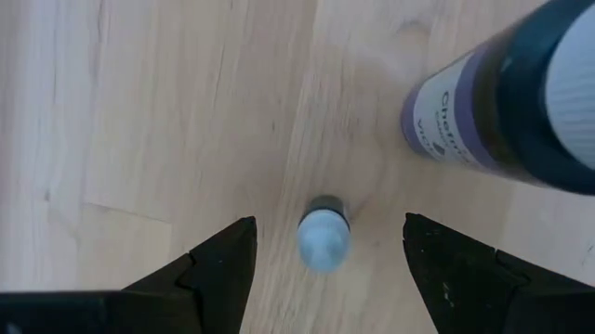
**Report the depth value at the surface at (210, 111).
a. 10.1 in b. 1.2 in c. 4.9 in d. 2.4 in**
c

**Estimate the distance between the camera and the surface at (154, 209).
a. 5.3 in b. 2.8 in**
a

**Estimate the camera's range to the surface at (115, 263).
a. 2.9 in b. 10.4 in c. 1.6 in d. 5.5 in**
d

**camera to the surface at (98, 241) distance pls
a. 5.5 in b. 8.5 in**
a

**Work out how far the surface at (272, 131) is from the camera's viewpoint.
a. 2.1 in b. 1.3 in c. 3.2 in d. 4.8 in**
d

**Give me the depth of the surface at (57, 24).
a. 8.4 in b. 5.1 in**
b

